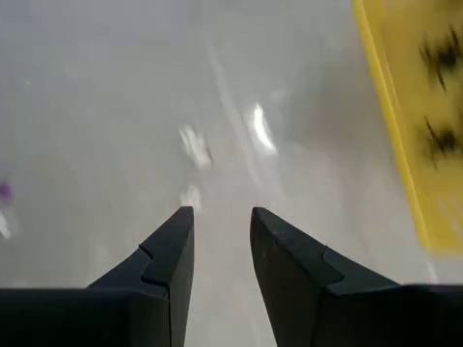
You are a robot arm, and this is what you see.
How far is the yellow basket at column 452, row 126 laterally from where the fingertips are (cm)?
Right: 14.7 centimetres

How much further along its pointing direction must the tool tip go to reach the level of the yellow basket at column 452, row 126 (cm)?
9.6 centimetres

